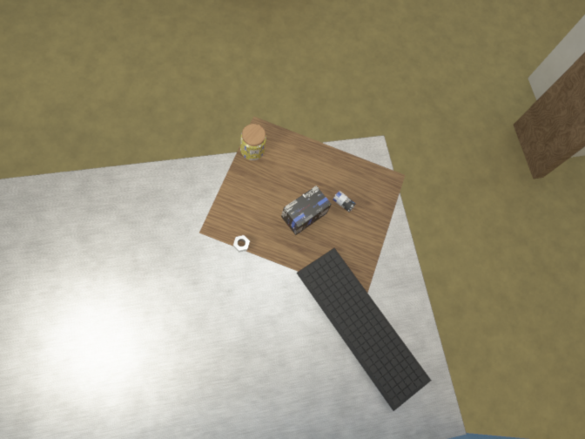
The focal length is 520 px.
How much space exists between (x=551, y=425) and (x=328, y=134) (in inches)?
59.80

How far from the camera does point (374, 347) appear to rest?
1.356m

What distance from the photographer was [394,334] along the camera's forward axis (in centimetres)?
137.7

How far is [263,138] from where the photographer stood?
143.9cm

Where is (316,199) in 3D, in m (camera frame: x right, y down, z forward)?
(0.066, -0.054, 1.420)

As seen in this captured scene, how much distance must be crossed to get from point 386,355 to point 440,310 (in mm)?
872

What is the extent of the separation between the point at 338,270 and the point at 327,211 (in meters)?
0.173

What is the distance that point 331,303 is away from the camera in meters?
1.387

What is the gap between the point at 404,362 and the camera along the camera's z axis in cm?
135.1

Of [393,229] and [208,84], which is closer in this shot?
[393,229]

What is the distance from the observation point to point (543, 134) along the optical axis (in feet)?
7.521

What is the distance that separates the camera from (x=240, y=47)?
2480 mm

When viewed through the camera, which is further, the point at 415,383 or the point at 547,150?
the point at 547,150

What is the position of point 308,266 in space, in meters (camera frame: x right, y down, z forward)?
(0.044, 0.130, 1.415)

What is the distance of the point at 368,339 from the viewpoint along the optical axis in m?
1.365

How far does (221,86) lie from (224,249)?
1.203m

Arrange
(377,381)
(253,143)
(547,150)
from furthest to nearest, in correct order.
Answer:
(547,150) → (253,143) → (377,381)
